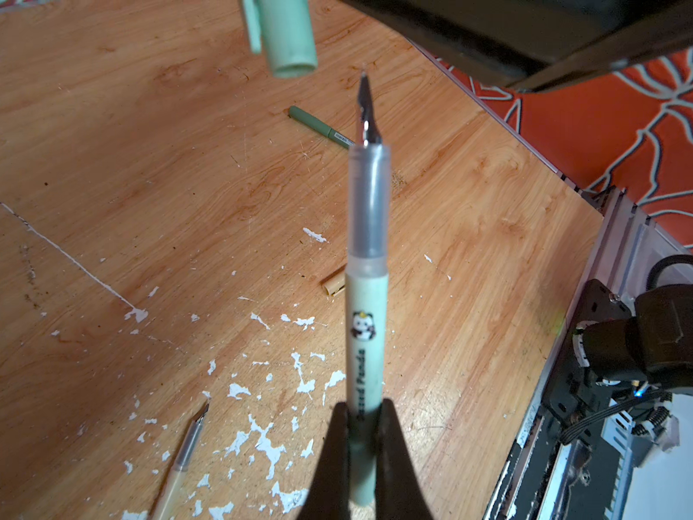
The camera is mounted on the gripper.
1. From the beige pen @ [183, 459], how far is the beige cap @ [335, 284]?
18.1 cm
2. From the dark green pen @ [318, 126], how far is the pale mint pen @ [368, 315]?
34.9 cm
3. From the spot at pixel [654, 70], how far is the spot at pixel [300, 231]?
53.6 cm
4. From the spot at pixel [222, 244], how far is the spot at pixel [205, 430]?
15.6 cm
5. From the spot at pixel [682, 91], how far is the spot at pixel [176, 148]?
66.6 cm
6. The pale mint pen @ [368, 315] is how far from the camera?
7.5 cm
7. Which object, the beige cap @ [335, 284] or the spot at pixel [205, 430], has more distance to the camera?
The beige cap @ [335, 284]
